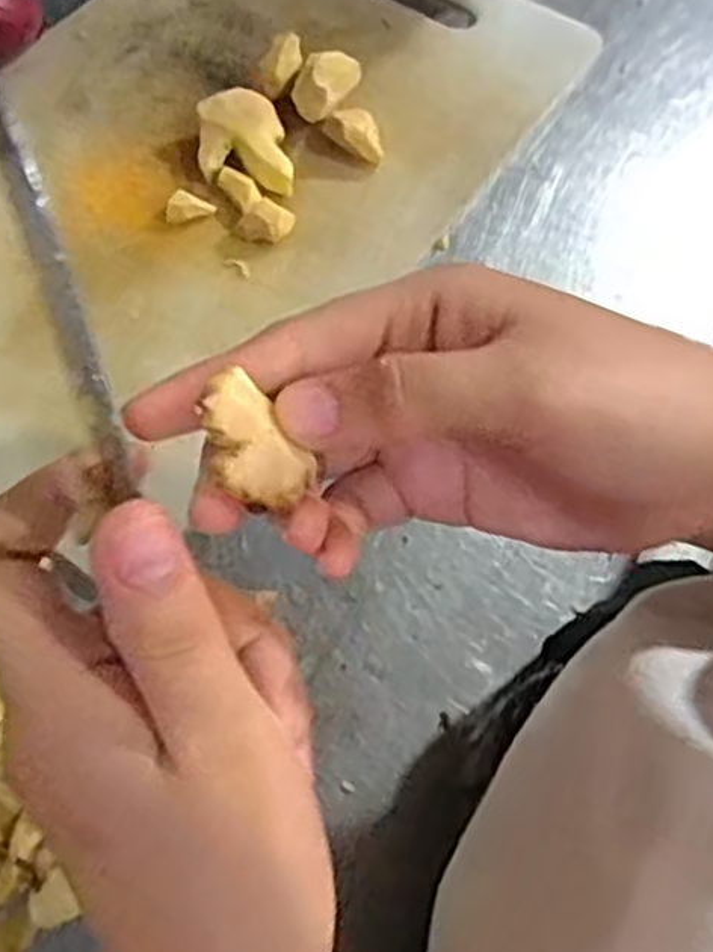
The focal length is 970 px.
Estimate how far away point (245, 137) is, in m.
0.470
